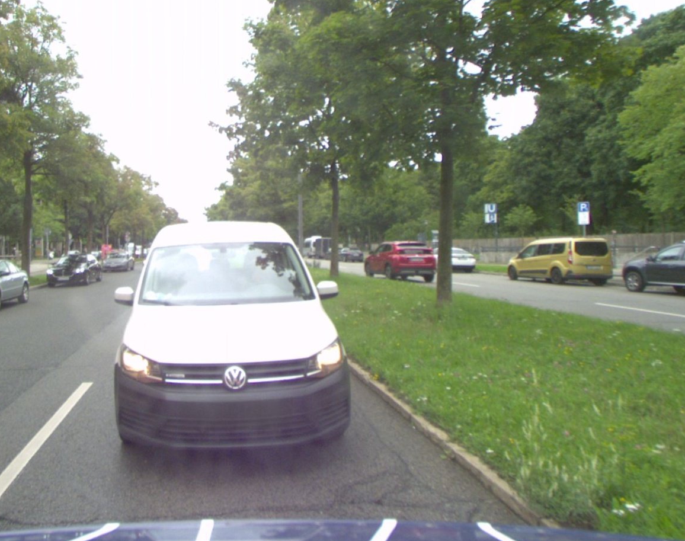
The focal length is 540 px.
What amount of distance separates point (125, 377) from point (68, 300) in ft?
48.4

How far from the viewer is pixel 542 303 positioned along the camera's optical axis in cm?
1596

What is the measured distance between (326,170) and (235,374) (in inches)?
563

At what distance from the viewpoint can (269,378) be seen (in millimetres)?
3607

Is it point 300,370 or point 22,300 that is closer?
point 300,370

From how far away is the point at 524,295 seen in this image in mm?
18578

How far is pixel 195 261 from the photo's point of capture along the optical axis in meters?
4.87

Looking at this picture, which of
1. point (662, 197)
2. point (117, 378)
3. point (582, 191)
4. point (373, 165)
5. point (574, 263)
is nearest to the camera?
point (117, 378)

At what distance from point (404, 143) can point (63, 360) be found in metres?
7.11

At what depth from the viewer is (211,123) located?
1673 centimetres

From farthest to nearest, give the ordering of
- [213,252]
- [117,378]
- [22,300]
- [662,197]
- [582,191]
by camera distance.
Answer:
[582,191]
[662,197]
[22,300]
[213,252]
[117,378]

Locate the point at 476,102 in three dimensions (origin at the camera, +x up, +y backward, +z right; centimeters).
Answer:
(277, -958, 200)

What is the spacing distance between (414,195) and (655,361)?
62342 millimetres

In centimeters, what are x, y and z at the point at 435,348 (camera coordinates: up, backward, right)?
(-101, -764, 107)

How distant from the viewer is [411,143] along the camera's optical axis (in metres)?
10.4

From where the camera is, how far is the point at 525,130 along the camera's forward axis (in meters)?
63.3

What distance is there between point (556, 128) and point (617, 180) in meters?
7.34

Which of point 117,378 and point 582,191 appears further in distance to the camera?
point 582,191

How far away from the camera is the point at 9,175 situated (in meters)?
24.1

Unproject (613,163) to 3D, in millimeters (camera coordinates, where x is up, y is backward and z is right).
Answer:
(9182, -52896, 21674)

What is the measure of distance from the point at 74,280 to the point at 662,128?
3589 centimetres

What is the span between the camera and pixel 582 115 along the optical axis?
5863cm

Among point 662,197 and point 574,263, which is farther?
point 662,197
